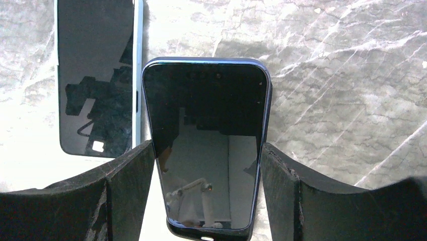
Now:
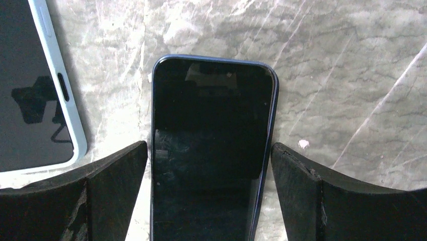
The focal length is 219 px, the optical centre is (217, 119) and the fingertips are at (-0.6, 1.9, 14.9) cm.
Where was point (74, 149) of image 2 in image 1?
[131, 144]
